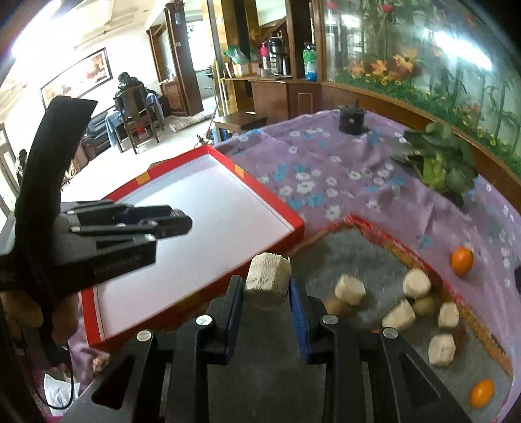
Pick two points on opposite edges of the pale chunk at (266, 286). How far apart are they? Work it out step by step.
Actual span ≈ 3.4 cm
Endpoints: (263, 308), (272, 253)
Span in the image = √((272 − 263)² + (308 − 253)²) = 56 px
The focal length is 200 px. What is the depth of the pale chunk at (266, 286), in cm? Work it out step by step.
Depth = focal length × actual span / span in the image = 200 × 3.4 / 56 = 12.1 cm
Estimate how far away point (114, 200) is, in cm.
28.8
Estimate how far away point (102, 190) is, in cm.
181.8
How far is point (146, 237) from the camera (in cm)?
11.2
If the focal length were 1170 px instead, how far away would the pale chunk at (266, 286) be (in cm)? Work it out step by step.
Depth = focal length × actual span / span in the image = 1170 × 3.4 / 56 = 71.0 cm
